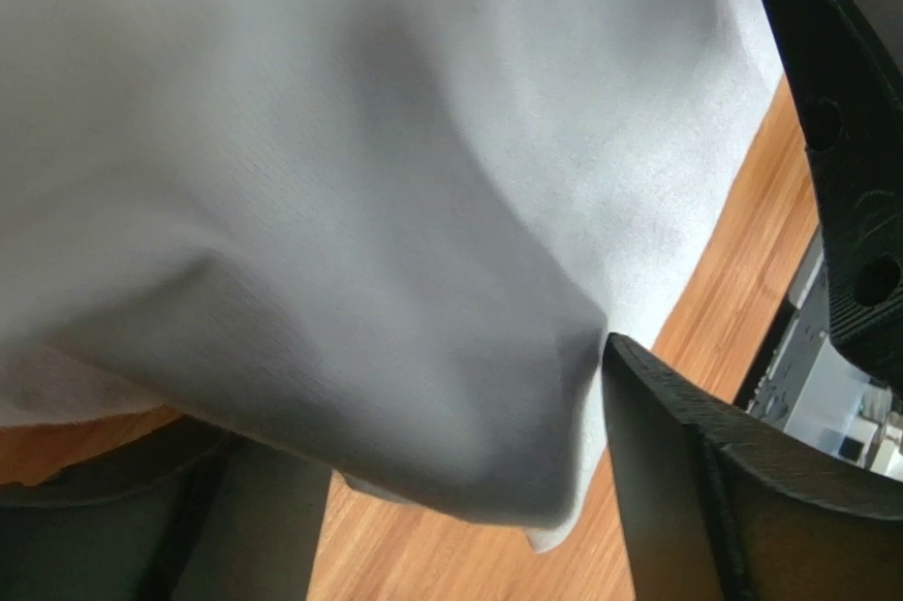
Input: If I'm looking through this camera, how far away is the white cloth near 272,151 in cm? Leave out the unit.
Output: 9.7
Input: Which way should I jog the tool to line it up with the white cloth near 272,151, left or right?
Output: left
